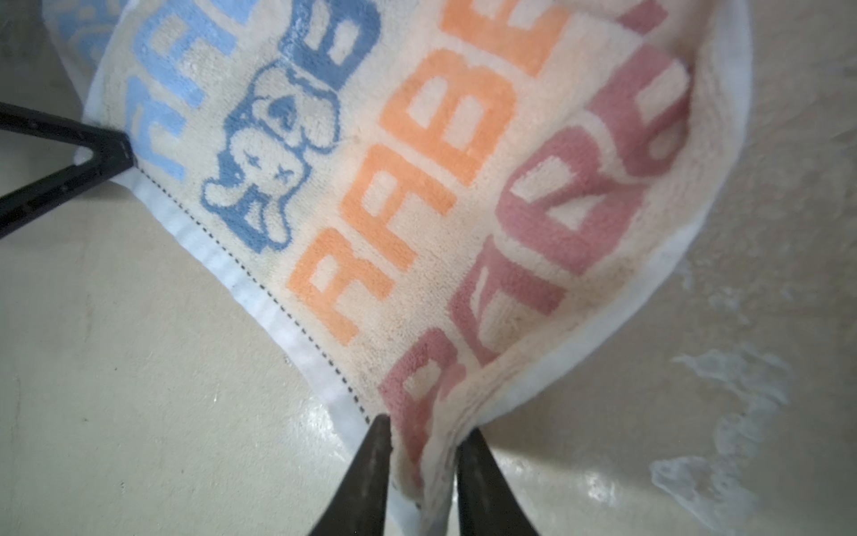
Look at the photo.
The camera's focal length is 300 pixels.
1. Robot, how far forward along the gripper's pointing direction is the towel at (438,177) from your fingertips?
Roughly 0.059m.
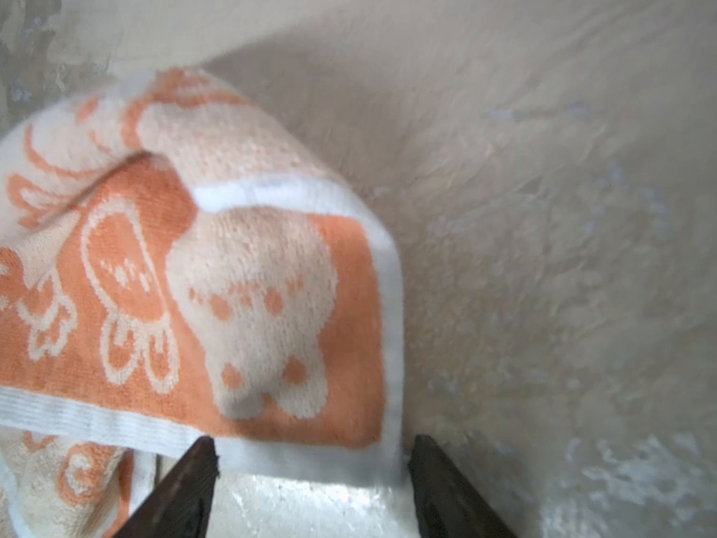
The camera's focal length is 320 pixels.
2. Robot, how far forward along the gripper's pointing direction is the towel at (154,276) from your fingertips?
Roughly 0.038m.
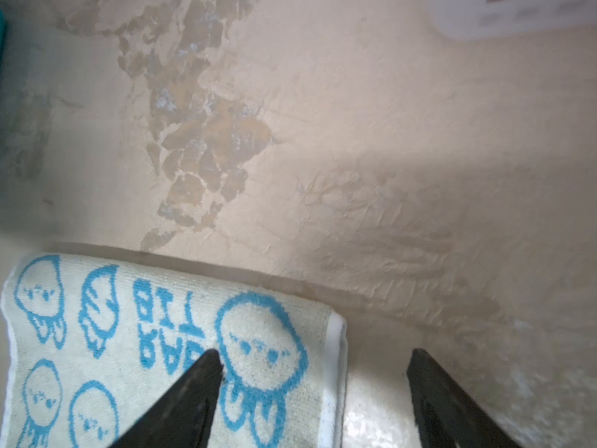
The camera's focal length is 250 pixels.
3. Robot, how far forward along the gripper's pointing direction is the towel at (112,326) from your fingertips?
Roughly 0.058m.
